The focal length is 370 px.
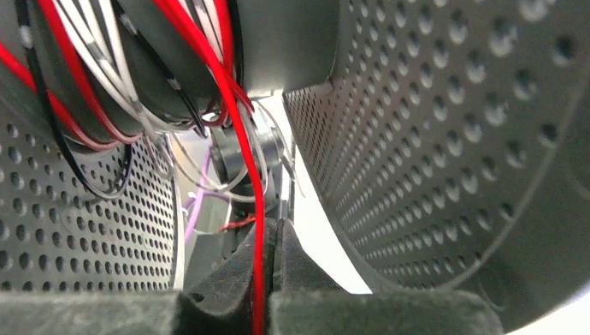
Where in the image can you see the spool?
(456, 100)

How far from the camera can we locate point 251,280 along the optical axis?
0.084m

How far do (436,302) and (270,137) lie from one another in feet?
1.379

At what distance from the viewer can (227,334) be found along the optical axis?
0.155 ft

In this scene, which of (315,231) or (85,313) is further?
(315,231)

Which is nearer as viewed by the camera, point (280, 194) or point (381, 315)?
point (381, 315)

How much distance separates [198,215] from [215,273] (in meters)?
0.462

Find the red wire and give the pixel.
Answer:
(244, 143)

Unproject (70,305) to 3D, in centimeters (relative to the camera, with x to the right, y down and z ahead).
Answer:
(-2.0, 1.2, 3.3)

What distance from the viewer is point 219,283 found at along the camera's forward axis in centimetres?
8.2

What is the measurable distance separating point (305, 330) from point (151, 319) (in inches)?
0.53

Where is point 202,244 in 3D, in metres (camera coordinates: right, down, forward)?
(-0.123, 0.102, 0.487)

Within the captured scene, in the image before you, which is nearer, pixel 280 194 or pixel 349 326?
pixel 349 326

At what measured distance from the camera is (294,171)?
57.0cm

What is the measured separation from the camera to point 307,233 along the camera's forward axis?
1.619 feet

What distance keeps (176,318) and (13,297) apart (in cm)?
1.5

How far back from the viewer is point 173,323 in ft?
0.110

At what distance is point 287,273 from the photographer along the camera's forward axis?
3.41 inches

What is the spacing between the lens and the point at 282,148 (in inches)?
18.16
